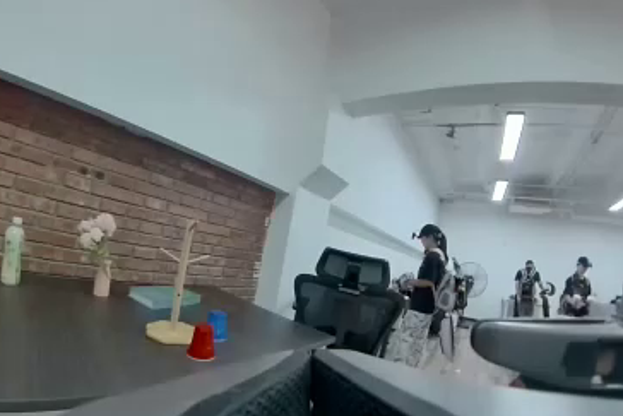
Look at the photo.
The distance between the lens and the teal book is 86.1 centimetres.
